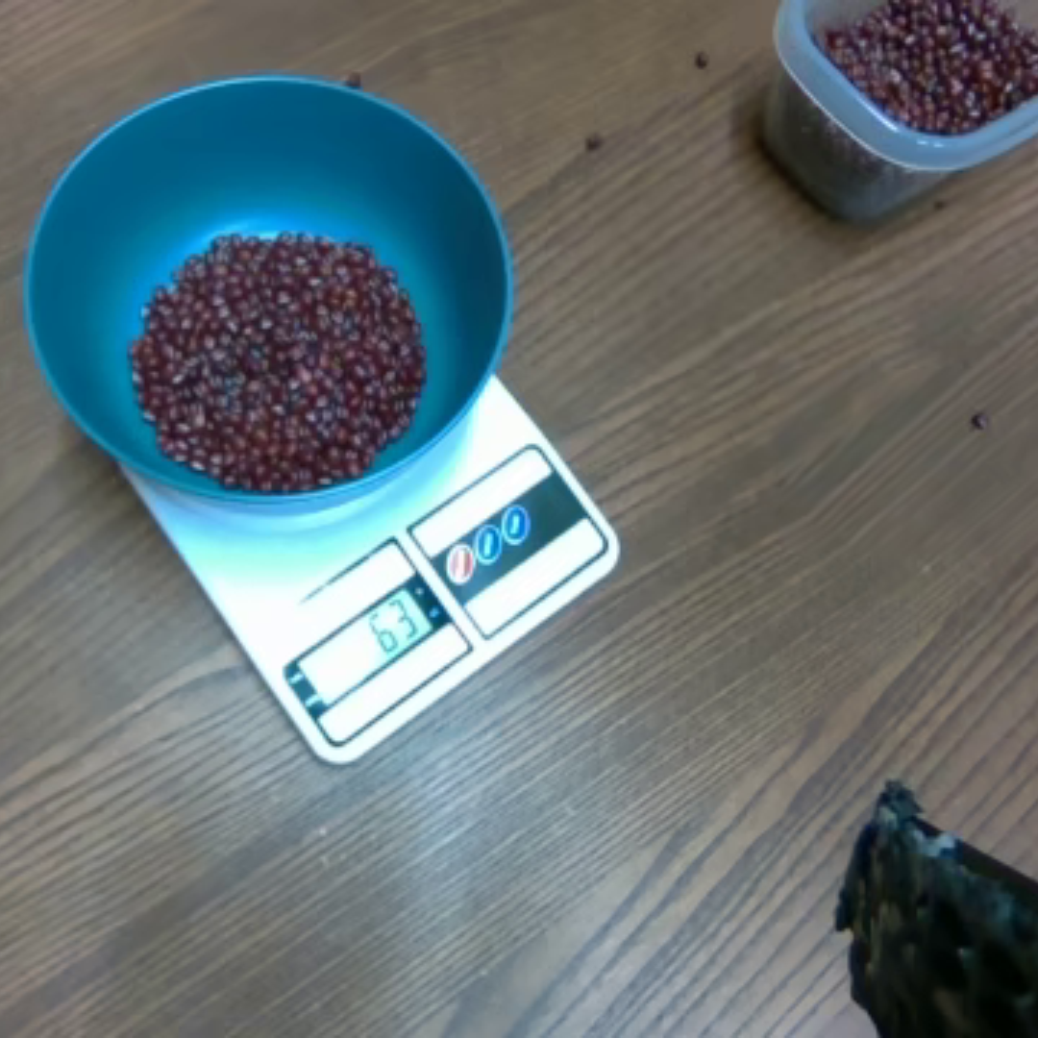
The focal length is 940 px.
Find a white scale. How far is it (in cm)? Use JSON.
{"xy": [373, 592], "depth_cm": 37.4}
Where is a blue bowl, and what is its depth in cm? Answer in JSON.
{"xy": [266, 154], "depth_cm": 36.9}
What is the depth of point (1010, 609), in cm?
41.2
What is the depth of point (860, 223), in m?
0.47
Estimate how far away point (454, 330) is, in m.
0.37
